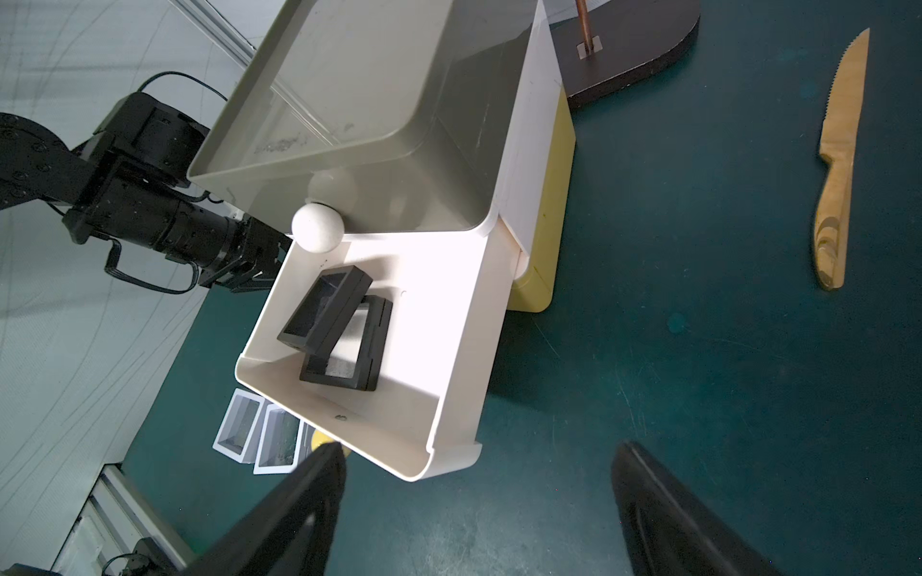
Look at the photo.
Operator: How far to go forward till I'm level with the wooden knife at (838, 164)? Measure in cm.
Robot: 19.6 centimetres
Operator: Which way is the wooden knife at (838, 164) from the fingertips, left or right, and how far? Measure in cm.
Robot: 27.5 centimetres to the right
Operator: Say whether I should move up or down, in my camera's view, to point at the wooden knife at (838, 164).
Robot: up
